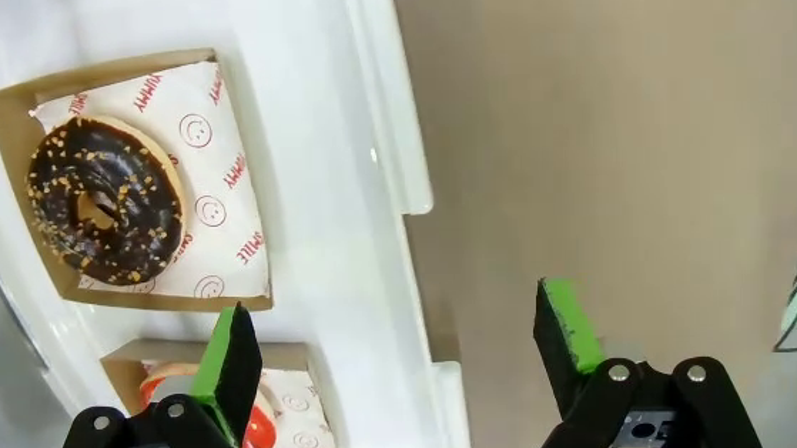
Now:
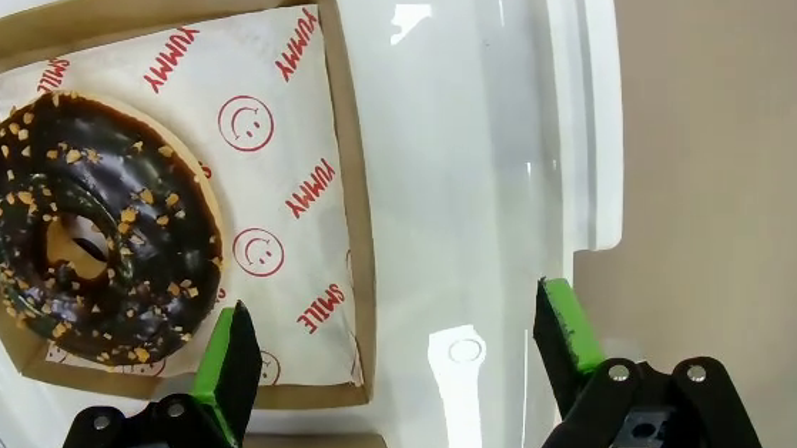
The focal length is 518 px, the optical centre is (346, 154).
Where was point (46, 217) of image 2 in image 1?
[76, 192]
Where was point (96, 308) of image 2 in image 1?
[107, 246]
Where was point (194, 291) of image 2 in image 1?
[164, 234]
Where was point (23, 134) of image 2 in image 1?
[60, 143]
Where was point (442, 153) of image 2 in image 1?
[315, 147]
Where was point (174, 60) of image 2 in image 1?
[150, 93]
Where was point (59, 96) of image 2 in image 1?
[81, 119]
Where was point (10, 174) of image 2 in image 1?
[54, 167]
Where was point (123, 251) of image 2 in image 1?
[121, 211]
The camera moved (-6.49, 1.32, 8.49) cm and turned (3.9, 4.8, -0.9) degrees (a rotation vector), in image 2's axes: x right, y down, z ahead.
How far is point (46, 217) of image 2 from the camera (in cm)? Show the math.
Match in image 1: (76, 192)
Lens distortion: too large to triangulate
Estimated depth ≈ 14.3 cm
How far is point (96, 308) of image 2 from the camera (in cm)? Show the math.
Match in image 1: (107, 246)
Lens distortion: too large to triangulate
Estimated depth ≈ 14.4 cm
